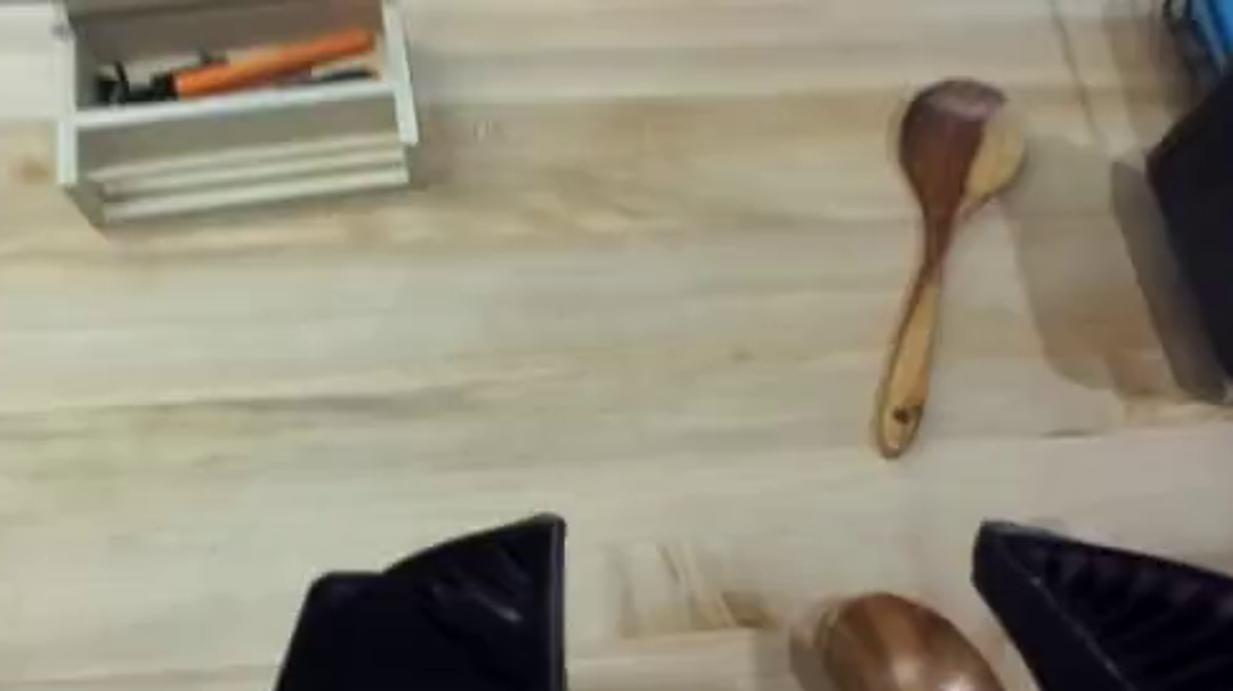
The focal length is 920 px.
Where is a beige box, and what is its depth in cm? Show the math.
Pixel: (267, 143)
Endpoints: (62, 112), (413, 112)
Apparent span = 413 - 62 = 351 px
Actual span ≈ 18.8 cm
Distance from the camera = focal length × actual span / apparent span = 920 × 18.8 / 351 = 49.3 cm
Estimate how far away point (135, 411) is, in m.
0.482
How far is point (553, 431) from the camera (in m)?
0.485
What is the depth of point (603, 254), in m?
0.521
